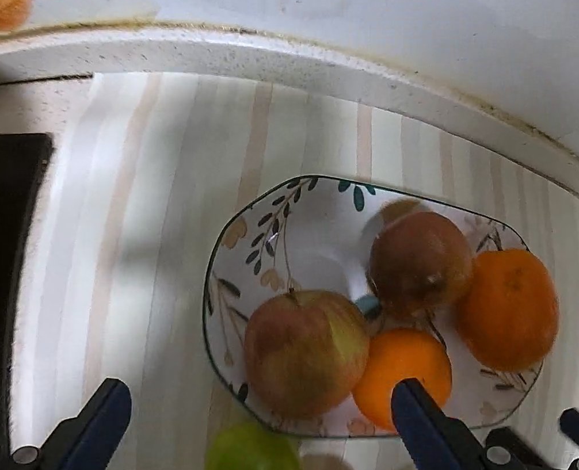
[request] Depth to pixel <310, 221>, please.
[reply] Approximately 22.5 centimetres.
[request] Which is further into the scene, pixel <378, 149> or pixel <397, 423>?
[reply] Pixel <378, 149>.
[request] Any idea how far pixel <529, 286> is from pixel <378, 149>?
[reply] Approximately 15.0 centimetres.
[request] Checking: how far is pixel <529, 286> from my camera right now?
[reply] Approximately 17.9 centimetres.
